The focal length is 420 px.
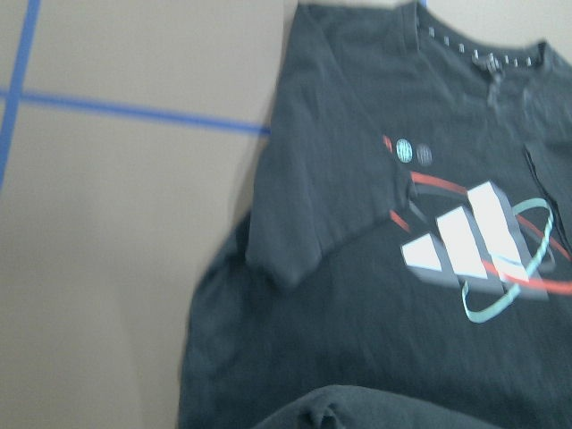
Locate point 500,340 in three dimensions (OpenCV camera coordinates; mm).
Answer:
(204, 117, 395)

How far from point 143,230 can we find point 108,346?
93 mm

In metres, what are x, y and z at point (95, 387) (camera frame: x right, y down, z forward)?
(-0.142, 0.127, 0.308)

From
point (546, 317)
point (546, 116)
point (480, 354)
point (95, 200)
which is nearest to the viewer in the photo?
point (95, 200)

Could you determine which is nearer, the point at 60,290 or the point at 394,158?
the point at 60,290

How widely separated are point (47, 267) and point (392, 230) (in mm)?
294

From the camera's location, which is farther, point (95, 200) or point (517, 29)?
point (517, 29)

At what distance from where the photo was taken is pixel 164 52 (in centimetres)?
38.7

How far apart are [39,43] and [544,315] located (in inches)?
21.20

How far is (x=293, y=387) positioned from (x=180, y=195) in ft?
0.61

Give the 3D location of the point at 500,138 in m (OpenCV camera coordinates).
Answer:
(0.238, -0.087, 0.461)

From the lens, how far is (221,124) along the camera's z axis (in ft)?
1.26

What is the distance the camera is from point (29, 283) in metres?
0.31

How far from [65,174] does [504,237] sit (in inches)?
16.37

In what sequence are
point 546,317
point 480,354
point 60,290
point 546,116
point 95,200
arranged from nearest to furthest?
1. point 60,290
2. point 95,200
3. point 480,354
4. point 546,317
5. point 546,116

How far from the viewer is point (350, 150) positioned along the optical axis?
0.40 m

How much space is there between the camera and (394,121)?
0.42 meters

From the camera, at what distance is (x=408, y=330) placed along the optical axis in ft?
1.21

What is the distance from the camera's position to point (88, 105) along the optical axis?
0.36 meters

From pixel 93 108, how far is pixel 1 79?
7.5 cm

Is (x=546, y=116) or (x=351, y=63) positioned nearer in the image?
(x=351, y=63)

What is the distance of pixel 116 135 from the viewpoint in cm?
35.6

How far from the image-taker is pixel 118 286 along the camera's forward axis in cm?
32.7
